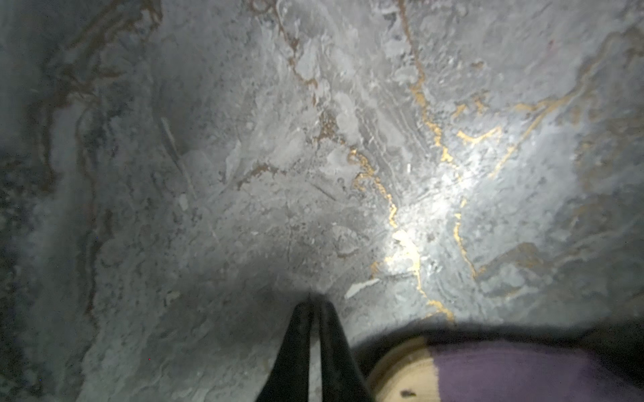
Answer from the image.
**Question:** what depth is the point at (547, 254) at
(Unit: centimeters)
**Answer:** 9.1 centimeters

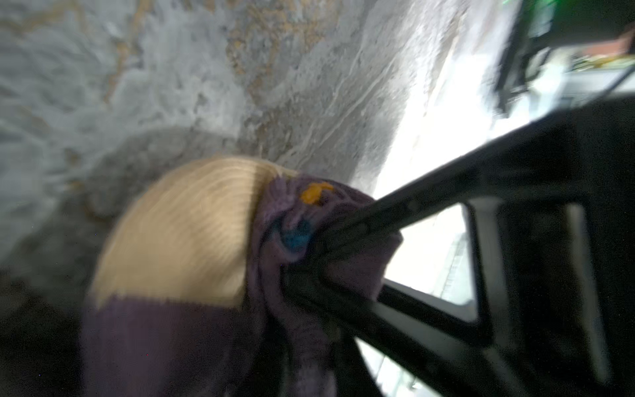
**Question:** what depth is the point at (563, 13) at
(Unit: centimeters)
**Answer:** 20.9 centimeters

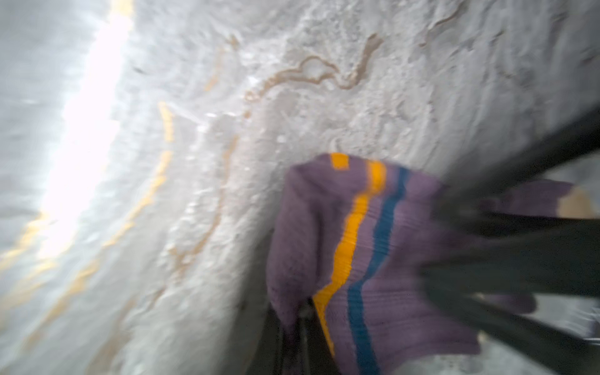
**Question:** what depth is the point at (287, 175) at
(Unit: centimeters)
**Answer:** 9.3 centimeters

